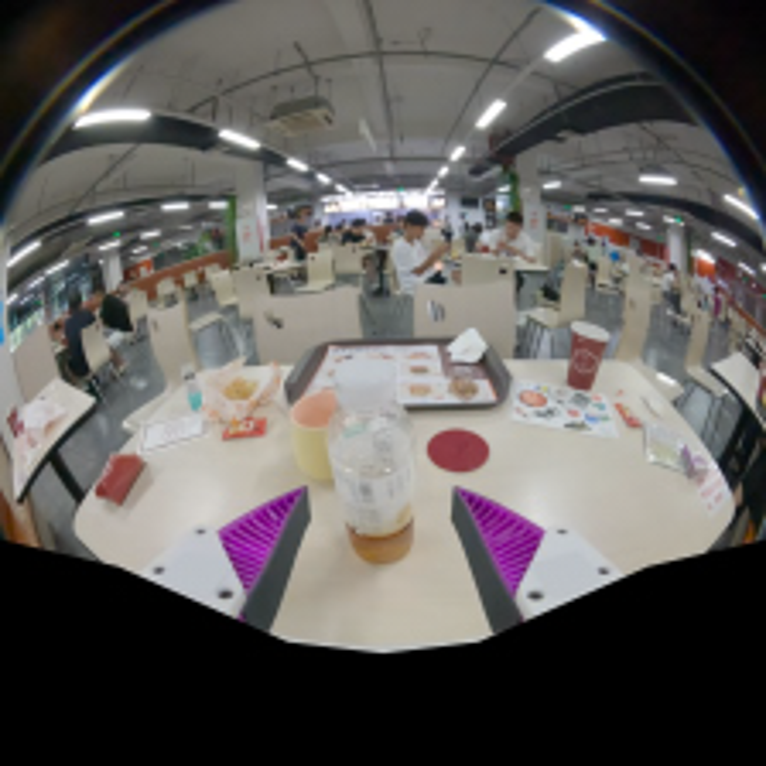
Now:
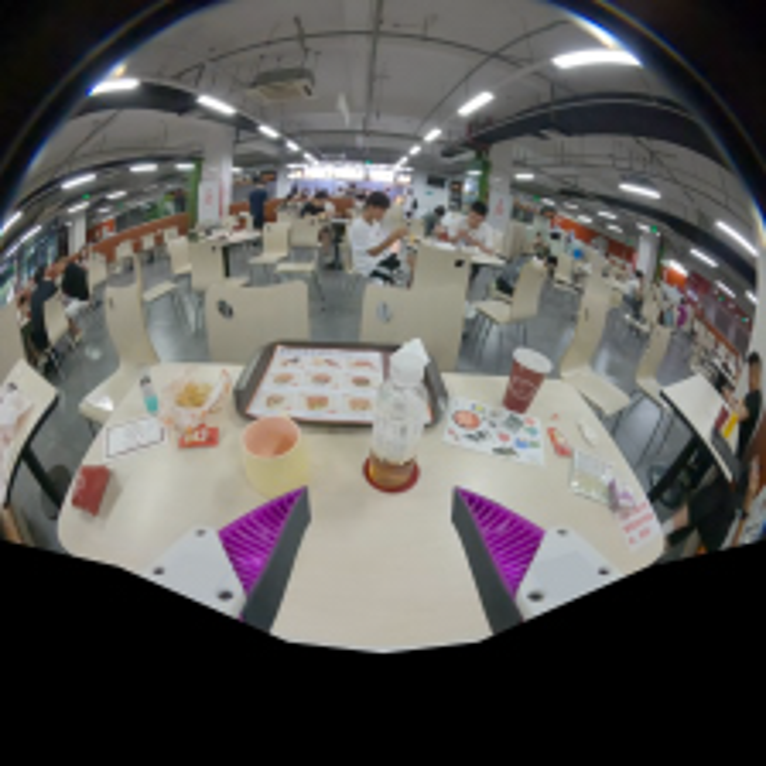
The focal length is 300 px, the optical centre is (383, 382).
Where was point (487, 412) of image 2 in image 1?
[552, 391]
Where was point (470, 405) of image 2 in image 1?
[534, 385]
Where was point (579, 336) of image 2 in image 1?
[628, 330]
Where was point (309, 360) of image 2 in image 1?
[363, 356]
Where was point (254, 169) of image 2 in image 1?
[289, 205]
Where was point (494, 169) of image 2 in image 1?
[522, 181]
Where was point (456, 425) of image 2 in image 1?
[523, 404]
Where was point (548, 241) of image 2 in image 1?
[585, 247]
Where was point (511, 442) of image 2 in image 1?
[581, 417]
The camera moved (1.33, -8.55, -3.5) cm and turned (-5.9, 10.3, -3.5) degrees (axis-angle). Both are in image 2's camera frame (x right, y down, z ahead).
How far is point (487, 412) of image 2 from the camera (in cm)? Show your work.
Same point in image 1: (552, 391)
Lens distortion: too large to triangulate
Depth ≈ 61.6 cm
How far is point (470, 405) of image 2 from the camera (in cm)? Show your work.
Same point in image 1: (534, 385)
Lens distortion: too large to triangulate
Depth ≈ 63.2 cm
